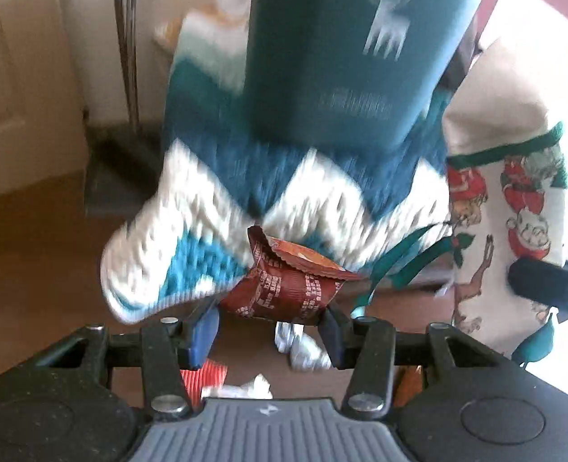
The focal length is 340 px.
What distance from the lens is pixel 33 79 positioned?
478 mm

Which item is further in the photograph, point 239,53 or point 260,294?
point 239,53

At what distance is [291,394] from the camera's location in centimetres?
57.1

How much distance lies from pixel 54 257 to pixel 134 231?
46.9 cm

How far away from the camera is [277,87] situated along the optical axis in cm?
29.1

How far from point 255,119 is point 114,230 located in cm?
49.6

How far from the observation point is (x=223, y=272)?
40.5 cm

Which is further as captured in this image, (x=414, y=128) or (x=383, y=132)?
(x=414, y=128)

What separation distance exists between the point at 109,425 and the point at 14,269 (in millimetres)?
766

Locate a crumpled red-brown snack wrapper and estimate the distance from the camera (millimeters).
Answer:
(284, 284), 127 millimeters

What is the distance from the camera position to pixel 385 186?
0.351 meters

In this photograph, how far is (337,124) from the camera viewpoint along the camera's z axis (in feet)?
1.037

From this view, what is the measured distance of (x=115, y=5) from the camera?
1.476 feet

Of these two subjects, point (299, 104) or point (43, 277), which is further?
point (43, 277)

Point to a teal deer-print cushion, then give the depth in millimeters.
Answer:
(351, 36), 232 millimeters

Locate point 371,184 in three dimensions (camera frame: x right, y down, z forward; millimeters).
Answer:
(94, -50, 348)

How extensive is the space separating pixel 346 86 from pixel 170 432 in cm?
29.0

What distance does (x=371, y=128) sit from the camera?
32.3 centimetres

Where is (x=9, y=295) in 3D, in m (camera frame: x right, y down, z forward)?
(-0.586, 0.143, 0.531)
